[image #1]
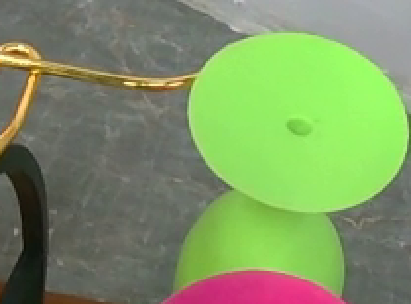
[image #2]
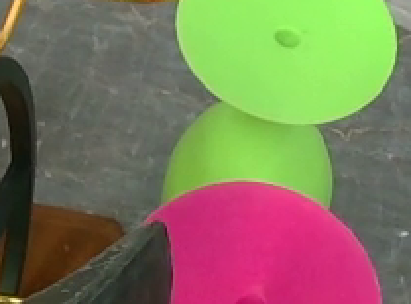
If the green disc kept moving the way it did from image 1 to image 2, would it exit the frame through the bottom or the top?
the top
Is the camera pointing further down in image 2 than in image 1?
yes
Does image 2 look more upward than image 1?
no
